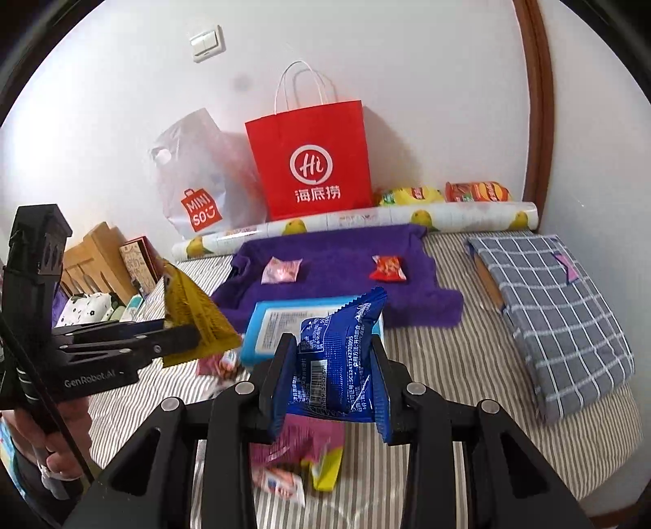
Say which is nearer to the lens: the surface at <488, 370> or the surface at <305, 138>.
surface at <488, 370>
From where the camera is, is the surface at <394, 181> the more distant one compared to the surface at <402, 309>? (Y/N)
Y.
So is the surface at <380, 122> further from the camera than 110 centimetres, would you say? (Y/N)
N.
Estimate depth: the surface at <158, 363>. Give it in centimetres. Just the number.
32.1
Work out how far the surface at <504, 391> is from the camera's viewpoint. Give it in centimetres. Just the number.
21.4
What distance separates the surface at <305, 138> from the surface at <504, 391>? Give it in centimetres. Just the number.
50.8
